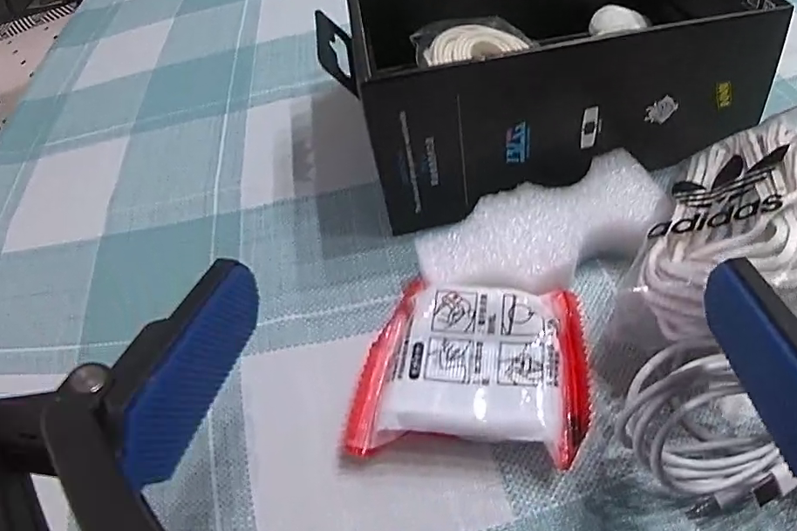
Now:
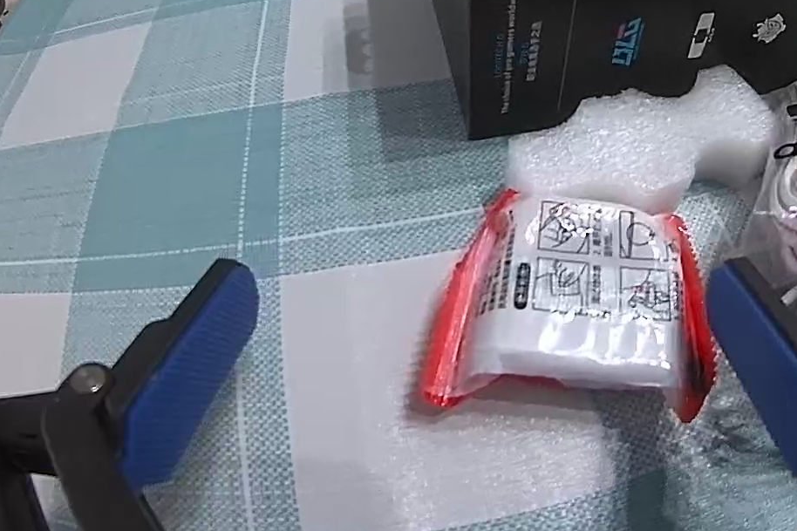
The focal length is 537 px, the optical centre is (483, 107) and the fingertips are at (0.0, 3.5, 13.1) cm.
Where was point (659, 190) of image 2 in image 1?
[543, 274]
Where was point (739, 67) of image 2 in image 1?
[635, 148]
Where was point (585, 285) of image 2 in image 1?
[469, 359]
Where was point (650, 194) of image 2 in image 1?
[534, 277]
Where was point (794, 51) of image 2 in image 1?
[695, 123]
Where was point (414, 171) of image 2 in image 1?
[347, 265]
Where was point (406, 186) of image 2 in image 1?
[340, 278]
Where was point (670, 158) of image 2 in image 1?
[556, 244]
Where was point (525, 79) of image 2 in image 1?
[430, 184]
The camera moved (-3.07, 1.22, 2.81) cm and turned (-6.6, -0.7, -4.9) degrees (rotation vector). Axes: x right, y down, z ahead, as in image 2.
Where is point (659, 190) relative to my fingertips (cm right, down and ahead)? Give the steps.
Same point in image 1: (543, 274)
Lens distortion: small
Without the rotation = (543, 274) rotated by (6.6, 0.7, 4.9) degrees = (536, 213)
Disparity in x = 536 − 659 = -123 px
Pixels from centre = 536 − 483 = 53 px
Depth = (focal length × move right − pixels from centre × move ahead) / disparity = (537 × (-3.07) − 53 × 2.81) / (-123) = (-1648.59 − 148.93) / (-123) = -1797.52 / (-123) = 14.6 cm
Right of the camera ≈ 5.0 cm
Down from the camera ≈ 2.4 cm
From the fingertips = (right, down, depth) − fingertips = (5.0, 2.4, 14.6) − (0.0, 3.5, 13.1) = (5.0, -1.1, 1.5) cm
Between the fingers? no
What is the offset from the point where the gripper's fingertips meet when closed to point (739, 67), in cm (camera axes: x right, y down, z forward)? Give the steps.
Same point in image 1: (635, 148)
Lens distortion: too large to triangulate
Estimated depth ≈ 18.4 cm
Right of the camera ≈ 9.6 cm
Down from the camera ≈ -1.5 cm
From the fingertips = (right, down, depth) − fingertips = (9.6, -1.5, 18.4) − (0.0, 3.5, 13.1) = (9.6, -5.0, 5.3) cm
Between the fingers? no
